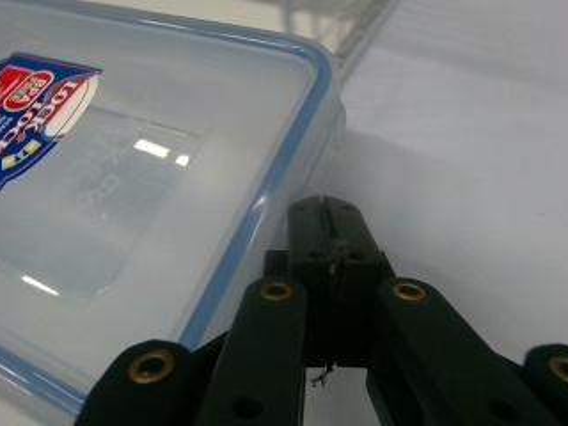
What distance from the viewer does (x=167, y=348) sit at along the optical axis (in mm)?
60

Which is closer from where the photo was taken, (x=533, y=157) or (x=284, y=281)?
(x=284, y=281)

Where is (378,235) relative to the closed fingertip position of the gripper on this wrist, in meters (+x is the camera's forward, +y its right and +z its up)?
(0.050, 0.032, -0.003)

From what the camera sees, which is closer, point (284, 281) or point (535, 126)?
point (284, 281)

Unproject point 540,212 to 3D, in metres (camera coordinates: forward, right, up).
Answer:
(0.159, 0.106, 0.000)

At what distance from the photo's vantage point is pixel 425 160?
17.8 centimetres

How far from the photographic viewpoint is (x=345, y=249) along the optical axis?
8.3 cm

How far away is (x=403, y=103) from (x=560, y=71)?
8.1cm

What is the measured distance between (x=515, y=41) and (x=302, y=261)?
20.7cm

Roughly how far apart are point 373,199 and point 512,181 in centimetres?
6.0

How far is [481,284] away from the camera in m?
0.147

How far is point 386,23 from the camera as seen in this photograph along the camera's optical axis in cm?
22.9

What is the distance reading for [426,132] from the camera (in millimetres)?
186

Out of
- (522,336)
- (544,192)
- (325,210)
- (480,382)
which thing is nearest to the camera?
(480,382)

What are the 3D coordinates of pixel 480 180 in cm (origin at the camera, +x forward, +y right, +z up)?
(17.0, 8.6, 1.4)

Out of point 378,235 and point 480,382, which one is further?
point 378,235

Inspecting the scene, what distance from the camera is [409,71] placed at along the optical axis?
0.680ft

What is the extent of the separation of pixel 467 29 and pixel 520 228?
12.7 cm

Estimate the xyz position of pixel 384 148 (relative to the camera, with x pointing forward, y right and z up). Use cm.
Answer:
(18.4, 4.8, 3.1)

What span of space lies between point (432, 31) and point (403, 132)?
7.9 centimetres

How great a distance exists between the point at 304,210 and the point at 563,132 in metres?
0.148

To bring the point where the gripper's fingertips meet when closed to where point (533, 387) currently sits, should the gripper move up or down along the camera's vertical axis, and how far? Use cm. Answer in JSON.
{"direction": "down", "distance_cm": 1.9}

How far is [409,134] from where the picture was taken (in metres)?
0.187

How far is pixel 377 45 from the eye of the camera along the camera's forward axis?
0.725 feet

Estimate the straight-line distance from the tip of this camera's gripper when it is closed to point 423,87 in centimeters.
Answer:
13.0

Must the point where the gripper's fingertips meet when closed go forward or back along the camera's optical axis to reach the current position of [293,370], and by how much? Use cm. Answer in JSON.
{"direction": "back", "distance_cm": 5.9}

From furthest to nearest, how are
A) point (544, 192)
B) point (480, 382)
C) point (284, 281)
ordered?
point (544, 192)
point (284, 281)
point (480, 382)
